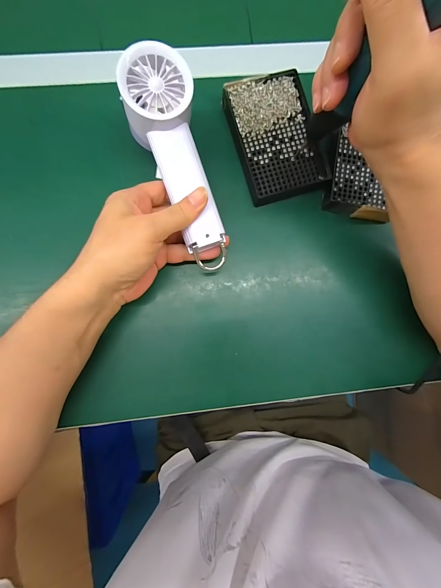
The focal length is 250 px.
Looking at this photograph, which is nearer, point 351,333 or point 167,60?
point 167,60

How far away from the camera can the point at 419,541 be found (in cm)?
20.0

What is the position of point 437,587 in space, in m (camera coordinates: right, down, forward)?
(0.146, 0.197, 0.169)

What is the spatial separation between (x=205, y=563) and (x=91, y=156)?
1.792ft

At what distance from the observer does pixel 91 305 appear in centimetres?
21.1

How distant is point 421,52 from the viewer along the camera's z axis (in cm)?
13.1

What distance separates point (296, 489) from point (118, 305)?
0.29 m

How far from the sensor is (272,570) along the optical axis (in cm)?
21.3

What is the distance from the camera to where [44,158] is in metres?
0.36

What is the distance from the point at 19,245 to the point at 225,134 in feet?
0.96

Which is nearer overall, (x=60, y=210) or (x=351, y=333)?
(x=351, y=333)

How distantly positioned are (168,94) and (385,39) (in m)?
0.16

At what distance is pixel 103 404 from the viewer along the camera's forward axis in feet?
0.93

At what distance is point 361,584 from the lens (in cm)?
18.6

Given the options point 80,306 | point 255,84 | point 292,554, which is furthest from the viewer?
point 255,84

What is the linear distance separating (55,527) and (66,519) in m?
0.01

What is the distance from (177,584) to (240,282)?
0.27 meters

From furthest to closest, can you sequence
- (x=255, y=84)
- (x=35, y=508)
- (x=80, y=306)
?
(x=35, y=508)
(x=255, y=84)
(x=80, y=306)

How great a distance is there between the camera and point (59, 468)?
36.4cm

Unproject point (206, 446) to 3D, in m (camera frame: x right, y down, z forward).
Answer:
(-0.023, 0.246, 0.404)

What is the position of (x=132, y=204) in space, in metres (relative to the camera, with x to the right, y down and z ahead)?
(-0.078, -0.079, 0.221)

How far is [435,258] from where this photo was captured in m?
0.21

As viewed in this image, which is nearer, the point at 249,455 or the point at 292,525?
the point at 292,525
